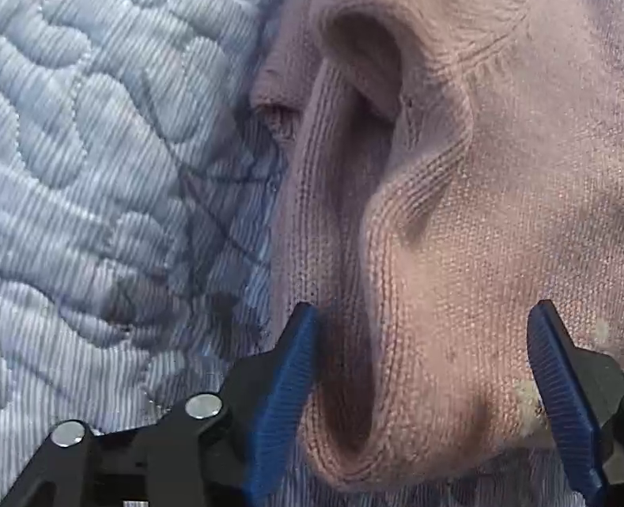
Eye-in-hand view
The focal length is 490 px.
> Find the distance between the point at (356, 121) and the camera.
14.1 cm
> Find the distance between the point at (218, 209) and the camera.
15.3 cm
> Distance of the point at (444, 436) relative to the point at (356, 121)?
9.6 cm
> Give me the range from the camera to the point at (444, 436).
12.6 cm
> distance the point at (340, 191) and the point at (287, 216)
1.8 cm
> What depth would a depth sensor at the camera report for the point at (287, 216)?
14.5 cm
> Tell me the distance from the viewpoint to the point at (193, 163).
14.8 cm
